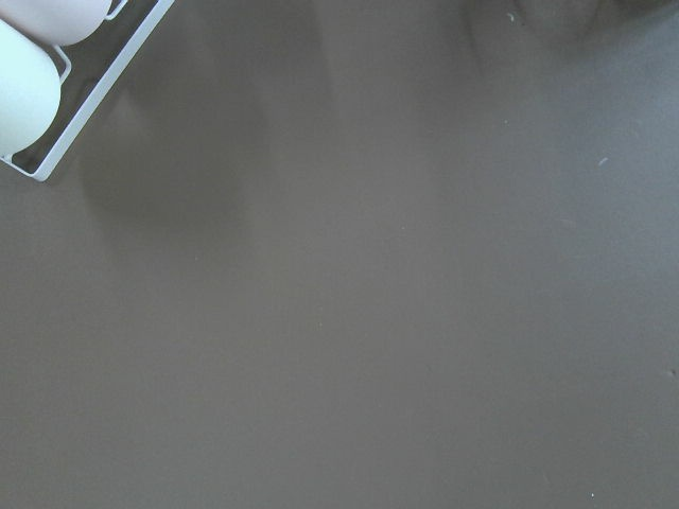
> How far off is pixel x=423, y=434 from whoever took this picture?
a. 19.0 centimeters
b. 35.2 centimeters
b
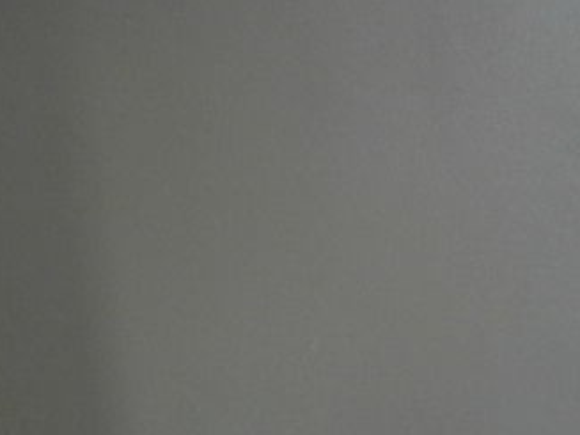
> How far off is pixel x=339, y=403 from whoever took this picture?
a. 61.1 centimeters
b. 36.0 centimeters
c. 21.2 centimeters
b
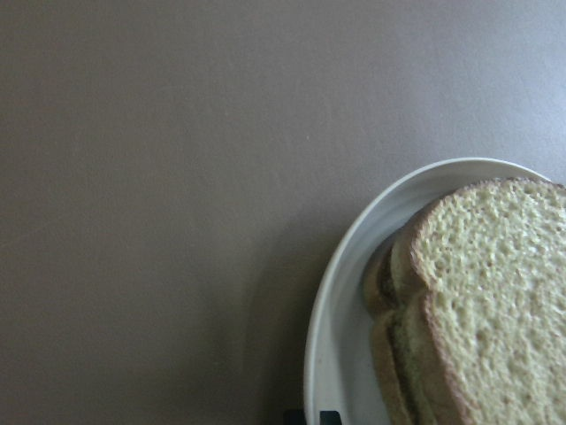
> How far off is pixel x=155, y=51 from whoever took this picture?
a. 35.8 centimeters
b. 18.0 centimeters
b
